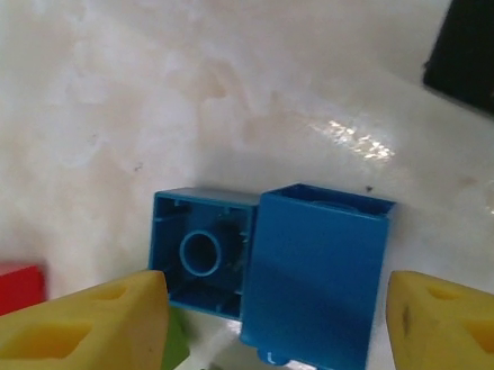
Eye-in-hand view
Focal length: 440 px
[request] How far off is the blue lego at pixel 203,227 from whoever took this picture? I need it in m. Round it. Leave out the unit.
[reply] 0.13
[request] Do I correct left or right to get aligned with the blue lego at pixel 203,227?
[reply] left
